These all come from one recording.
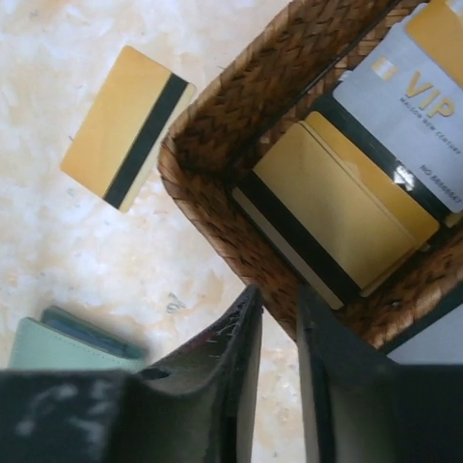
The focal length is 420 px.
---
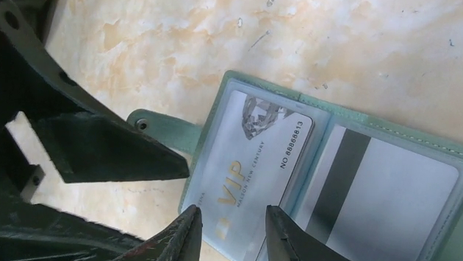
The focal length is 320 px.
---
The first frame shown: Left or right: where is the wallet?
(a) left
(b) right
a
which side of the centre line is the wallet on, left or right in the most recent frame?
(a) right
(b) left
a
